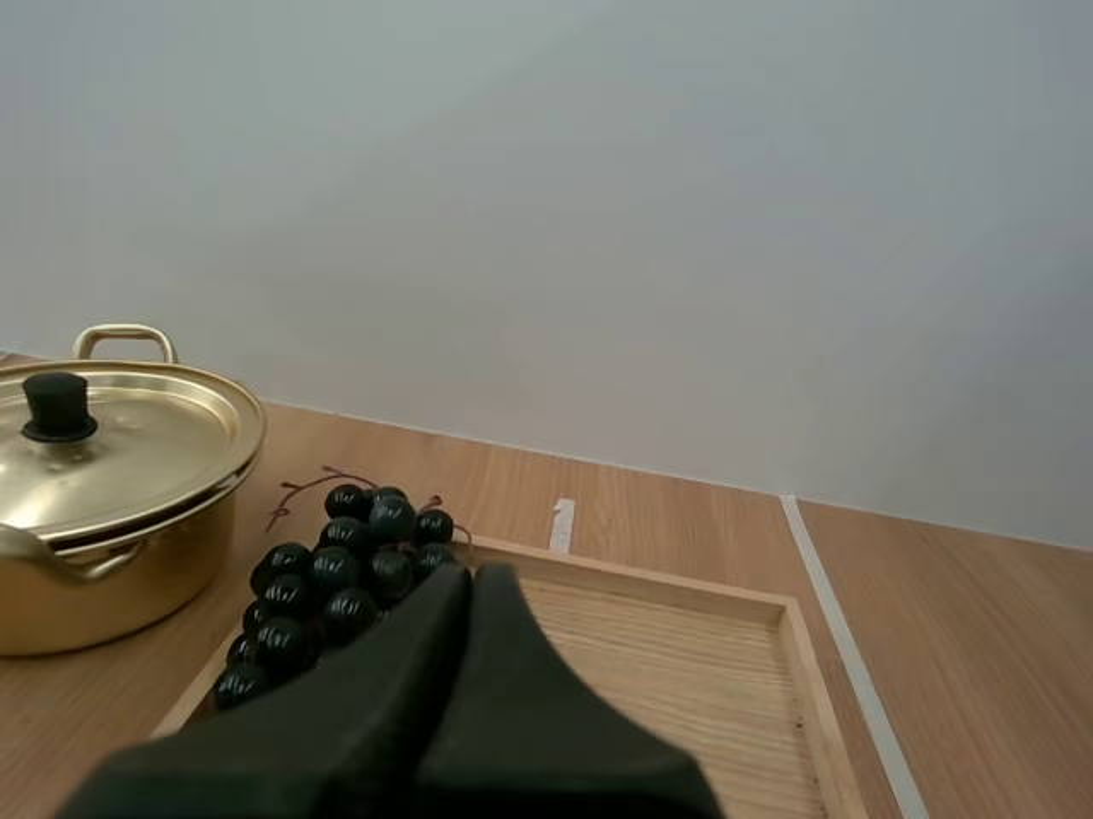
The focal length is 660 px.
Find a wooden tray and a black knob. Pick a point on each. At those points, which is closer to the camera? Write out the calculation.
Wooden tray: at (707, 664), depth ≈ 32.4 cm
Black knob: at (55, 393), depth ≈ 28.6 cm
Depths: 28.6 < 32.4
Answer: black knob
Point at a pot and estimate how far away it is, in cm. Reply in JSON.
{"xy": [127, 456], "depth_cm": 29.5}
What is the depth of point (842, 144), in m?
0.39
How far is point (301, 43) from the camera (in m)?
0.40
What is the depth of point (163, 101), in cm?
42.6
